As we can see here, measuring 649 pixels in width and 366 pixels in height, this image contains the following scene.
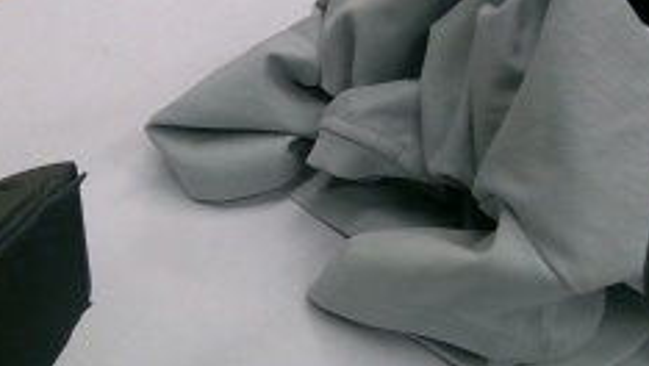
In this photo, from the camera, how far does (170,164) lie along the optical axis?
0.932ft

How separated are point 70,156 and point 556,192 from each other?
0.742 ft

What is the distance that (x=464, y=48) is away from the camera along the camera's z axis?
0.249 m

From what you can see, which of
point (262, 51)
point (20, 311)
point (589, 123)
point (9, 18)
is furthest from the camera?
point (9, 18)

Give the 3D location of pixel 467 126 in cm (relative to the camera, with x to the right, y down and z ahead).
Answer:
(5.8, -2.3, 24.7)

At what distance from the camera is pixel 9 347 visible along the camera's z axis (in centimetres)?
6.9

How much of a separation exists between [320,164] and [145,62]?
0.160 meters

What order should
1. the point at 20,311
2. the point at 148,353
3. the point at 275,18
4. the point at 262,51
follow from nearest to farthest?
1. the point at 20,311
2. the point at 148,353
3. the point at 262,51
4. the point at 275,18

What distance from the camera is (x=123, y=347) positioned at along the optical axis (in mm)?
229

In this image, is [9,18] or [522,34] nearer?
[522,34]

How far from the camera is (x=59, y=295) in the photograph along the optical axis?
0.259 feet

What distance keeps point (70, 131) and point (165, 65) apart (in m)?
0.084

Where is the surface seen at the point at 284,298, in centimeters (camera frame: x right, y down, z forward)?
(-1.7, 4.9, 25.9)

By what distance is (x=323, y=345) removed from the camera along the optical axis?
0.806ft

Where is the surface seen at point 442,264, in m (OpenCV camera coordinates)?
(0.042, 0.029, 0.219)

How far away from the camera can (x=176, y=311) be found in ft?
0.801

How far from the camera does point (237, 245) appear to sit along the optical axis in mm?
276

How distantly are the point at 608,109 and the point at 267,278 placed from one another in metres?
0.151

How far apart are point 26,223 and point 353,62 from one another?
22.0cm

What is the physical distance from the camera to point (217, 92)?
0.281m

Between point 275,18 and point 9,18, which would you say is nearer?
point 9,18

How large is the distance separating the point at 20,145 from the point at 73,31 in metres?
0.116

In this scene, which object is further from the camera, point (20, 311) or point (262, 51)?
point (262, 51)
